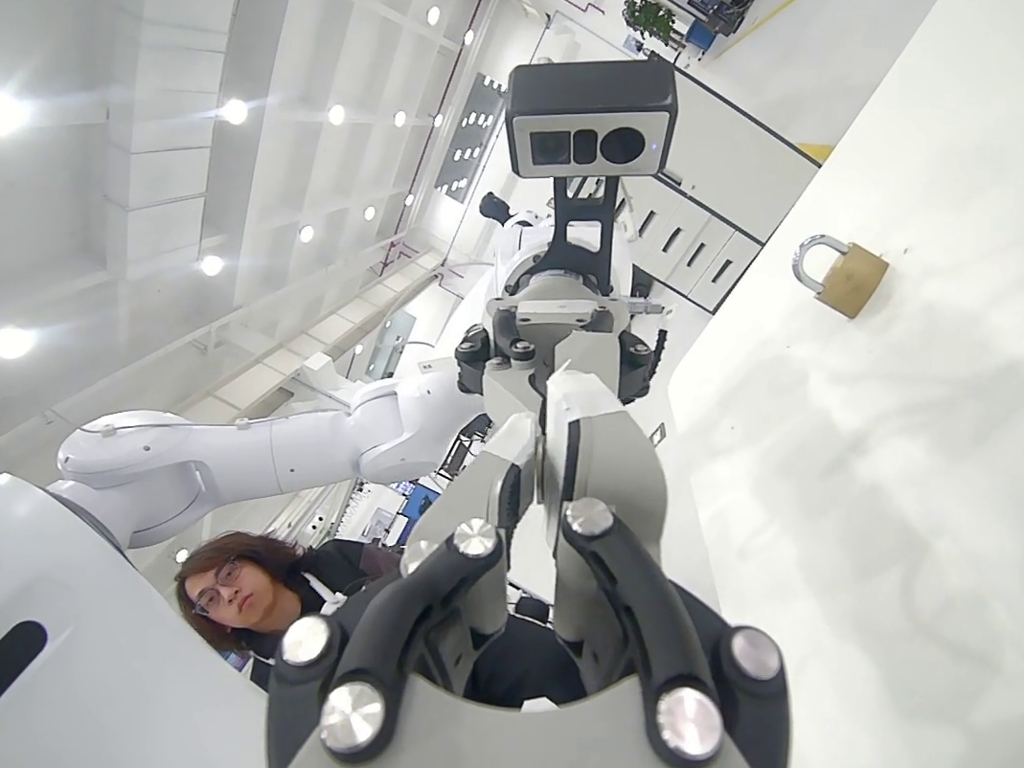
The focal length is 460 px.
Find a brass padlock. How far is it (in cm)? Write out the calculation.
Location: (855, 274)
Edge pixels: (819, 300), (851, 243)
Size in pixels = √((851 - 819)² + (300 - 243)²) = 65 px
Physical size ≈ 4.3 cm
Depth = focal length × physical size / size in pixels = 460 × 4.3 / 65 = 30.4 cm
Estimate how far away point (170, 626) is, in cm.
35.3
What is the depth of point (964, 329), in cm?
23.8
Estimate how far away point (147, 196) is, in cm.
315.2
